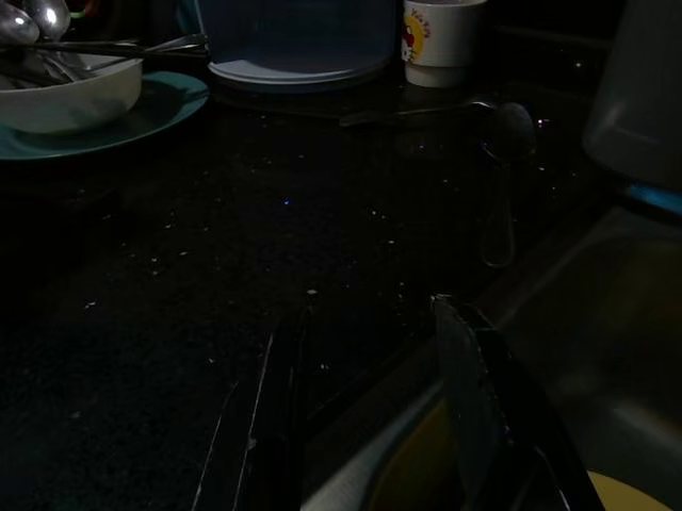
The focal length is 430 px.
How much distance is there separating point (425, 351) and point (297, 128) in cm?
28.6

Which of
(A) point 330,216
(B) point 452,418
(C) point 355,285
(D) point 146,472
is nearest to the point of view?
(B) point 452,418

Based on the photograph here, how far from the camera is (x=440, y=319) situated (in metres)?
0.103

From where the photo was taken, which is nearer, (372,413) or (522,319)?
(372,413)

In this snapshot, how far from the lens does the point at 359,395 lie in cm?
19.1

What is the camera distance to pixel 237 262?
260mm

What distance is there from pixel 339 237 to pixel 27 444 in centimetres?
18.6

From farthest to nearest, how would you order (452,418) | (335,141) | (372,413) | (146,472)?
(335,141)
(372,413)
(146,472)
(452,418)

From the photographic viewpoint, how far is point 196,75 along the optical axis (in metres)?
0.531

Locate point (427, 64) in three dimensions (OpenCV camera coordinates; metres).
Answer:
(0.095, -0.197, 0.459)

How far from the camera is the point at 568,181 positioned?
0.335 m

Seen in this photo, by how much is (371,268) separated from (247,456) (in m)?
0.196

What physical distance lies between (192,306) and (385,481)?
0.423ft

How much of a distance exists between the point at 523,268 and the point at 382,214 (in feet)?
0.324

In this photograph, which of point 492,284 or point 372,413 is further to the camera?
point 492,284

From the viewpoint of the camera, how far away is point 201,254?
26.5 cm

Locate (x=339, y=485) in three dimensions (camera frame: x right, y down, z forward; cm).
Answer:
(0.0, 9.9, 17.7)

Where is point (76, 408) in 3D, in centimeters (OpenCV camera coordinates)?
(-10.9, 6.6, 17.7)

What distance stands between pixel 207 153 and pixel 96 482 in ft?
0.936

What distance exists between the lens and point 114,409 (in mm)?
177

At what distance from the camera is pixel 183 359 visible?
0.200 metres

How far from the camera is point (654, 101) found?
280 millimetres

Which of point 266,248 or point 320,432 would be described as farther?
point 266,248
